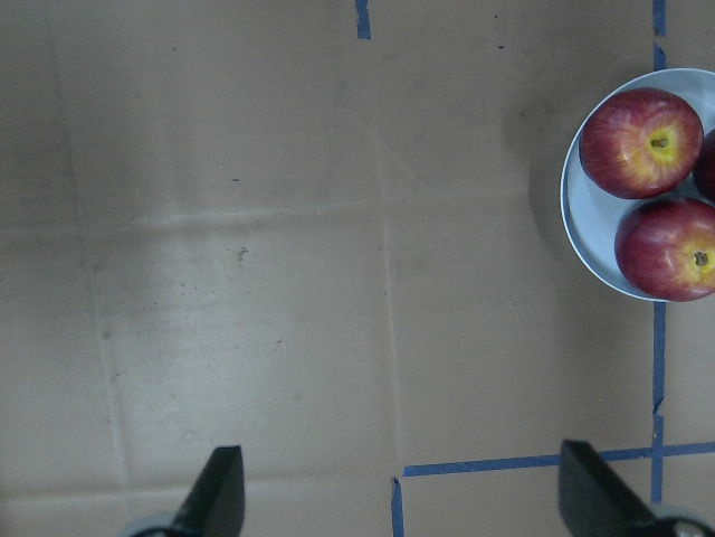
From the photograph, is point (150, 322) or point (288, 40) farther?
point (150, 322)

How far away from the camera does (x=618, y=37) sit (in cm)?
40.8

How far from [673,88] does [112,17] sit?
44.2cm

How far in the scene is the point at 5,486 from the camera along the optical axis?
46.4 centimetres

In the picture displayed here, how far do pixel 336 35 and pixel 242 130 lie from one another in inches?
4.14

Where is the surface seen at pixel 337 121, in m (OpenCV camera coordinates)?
(-0.018, -0.118, 0.418)

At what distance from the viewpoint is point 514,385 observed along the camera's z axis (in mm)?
450

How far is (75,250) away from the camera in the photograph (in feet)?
1.42

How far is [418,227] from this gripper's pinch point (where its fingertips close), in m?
0.29

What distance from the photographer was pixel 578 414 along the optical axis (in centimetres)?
45.4

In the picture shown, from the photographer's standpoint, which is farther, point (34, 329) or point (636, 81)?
point (34, 329)

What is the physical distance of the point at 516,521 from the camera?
0.47 m

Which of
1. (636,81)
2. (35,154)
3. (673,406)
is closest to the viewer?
(636,81)

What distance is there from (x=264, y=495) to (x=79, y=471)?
165 millimetres

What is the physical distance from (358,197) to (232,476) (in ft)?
1.03

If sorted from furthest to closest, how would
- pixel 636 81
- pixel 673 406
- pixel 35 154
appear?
pixel 673 406, pixel 35 154, pixel 636 81

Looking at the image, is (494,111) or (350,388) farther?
(350,388)

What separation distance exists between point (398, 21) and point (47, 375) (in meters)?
0.42

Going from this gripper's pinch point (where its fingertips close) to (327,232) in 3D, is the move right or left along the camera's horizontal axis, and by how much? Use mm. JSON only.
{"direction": "left", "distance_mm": 38}

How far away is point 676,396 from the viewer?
452 millimetres

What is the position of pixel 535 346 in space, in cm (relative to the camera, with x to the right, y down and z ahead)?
(15.1, 6.6, 44.5)

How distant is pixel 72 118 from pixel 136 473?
1.013ft

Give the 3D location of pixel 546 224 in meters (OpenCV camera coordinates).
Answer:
(0.155, -0.037, 0.430)

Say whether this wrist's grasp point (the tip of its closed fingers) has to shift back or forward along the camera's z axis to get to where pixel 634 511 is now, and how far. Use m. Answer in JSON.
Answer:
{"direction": "back", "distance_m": 0.050}

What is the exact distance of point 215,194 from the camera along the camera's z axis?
426 millimetres

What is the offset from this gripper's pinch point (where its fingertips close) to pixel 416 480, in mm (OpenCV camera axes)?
(38, 131, 303)

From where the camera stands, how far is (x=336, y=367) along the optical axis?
1.469 ft
